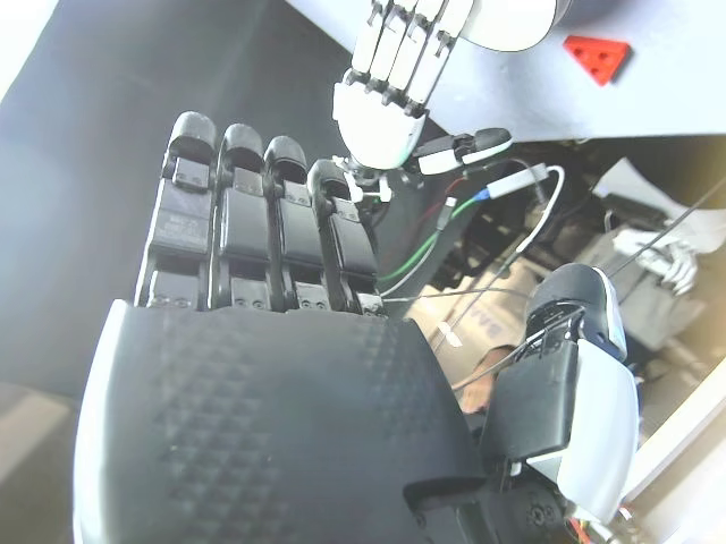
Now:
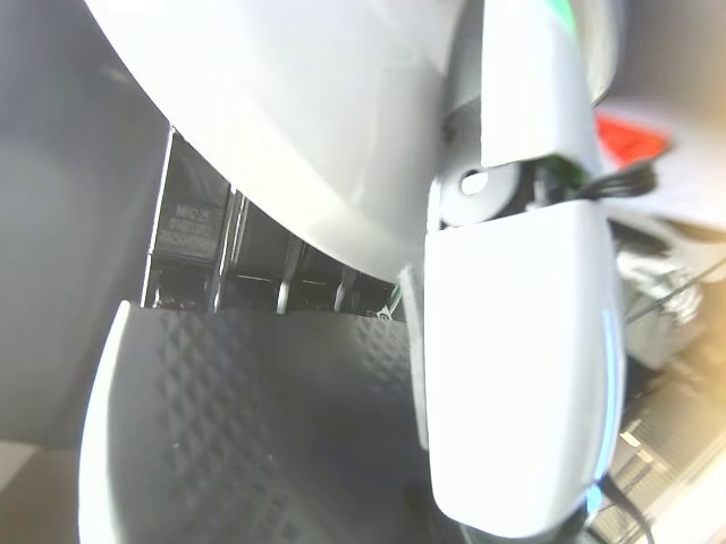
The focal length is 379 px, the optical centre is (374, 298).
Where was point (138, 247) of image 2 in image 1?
hidden
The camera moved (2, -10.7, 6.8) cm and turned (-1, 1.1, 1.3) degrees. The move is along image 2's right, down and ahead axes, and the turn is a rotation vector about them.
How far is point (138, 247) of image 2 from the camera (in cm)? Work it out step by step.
Same point in image 1: hidden, so can't triangulate
Depth ≈ 68.0 cm
